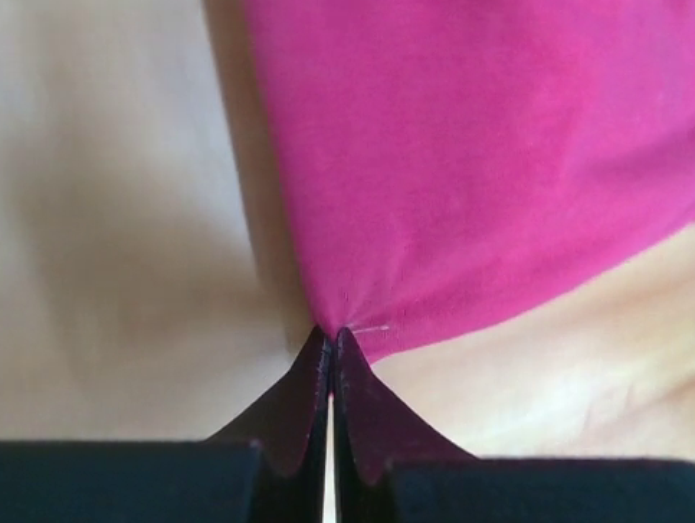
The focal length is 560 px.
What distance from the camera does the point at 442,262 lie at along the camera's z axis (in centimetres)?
15.4

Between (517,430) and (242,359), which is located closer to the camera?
(242,359)

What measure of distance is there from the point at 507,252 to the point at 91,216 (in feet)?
0.36

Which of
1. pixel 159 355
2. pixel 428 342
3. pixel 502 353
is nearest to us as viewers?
pixel 159 355

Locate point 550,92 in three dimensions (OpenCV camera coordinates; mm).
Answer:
(54, -44, 149)

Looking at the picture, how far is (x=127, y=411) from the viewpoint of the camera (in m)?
0.14

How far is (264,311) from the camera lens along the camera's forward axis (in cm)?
14.7

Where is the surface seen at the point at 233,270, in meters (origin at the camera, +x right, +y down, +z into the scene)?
(-0.028, 0.002, 0.139)

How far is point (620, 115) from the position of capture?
166mm

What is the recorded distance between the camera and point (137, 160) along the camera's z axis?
0.391ft

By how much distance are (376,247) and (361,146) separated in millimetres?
25

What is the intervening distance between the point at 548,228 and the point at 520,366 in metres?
0.06

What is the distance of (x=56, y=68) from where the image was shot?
0.11 m

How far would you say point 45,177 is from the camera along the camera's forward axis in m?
0.11

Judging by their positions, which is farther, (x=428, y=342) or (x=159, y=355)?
(x=428, y=342)

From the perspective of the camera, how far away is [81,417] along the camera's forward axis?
13.3cm

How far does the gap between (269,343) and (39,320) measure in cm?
5.6

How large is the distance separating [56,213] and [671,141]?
0.595ft

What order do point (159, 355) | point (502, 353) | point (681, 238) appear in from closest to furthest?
point (159, 355)
point (502, 353)
point (681, 238)

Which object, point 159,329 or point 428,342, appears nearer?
point 159,329

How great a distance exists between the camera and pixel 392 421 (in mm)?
86

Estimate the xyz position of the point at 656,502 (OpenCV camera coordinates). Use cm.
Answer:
(1.7, 1.3, 3.1)
